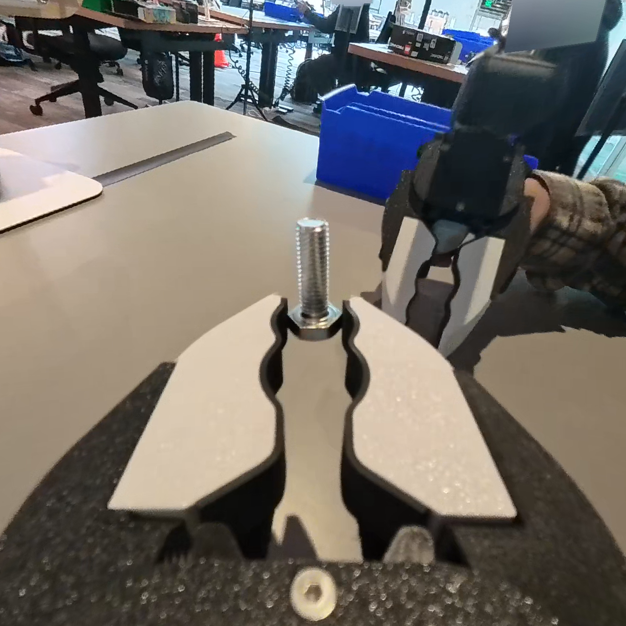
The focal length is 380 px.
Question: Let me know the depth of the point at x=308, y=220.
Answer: about 11.6 centimetres

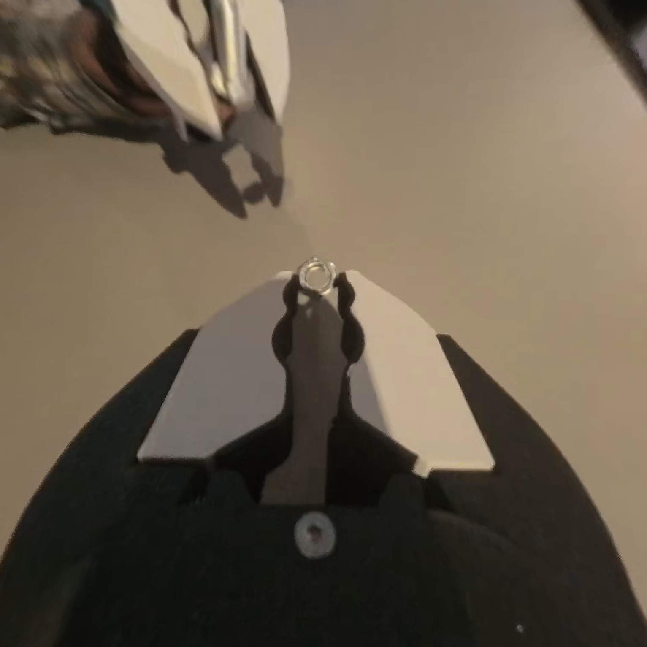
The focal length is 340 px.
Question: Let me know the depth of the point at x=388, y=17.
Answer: about 30.7 centimetres

